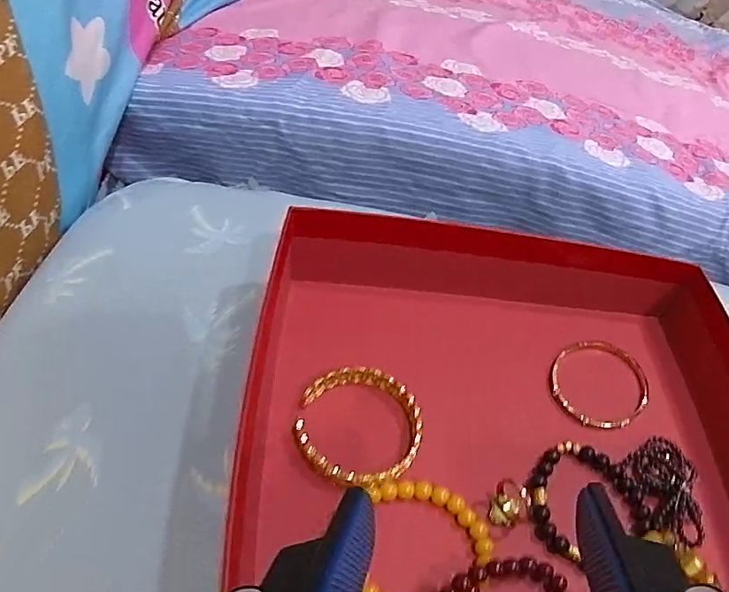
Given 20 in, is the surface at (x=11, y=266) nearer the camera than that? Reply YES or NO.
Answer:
YES
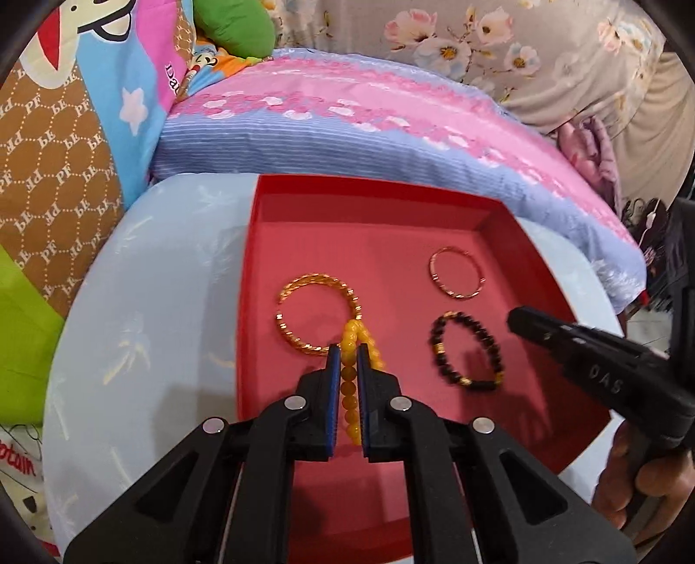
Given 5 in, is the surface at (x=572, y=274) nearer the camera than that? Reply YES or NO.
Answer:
NO
